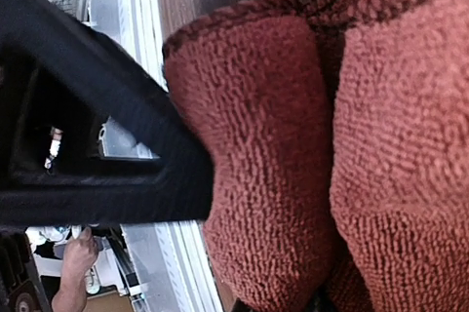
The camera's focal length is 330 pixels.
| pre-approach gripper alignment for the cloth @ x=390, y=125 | right 1.8 cm, up 6.2 cm |
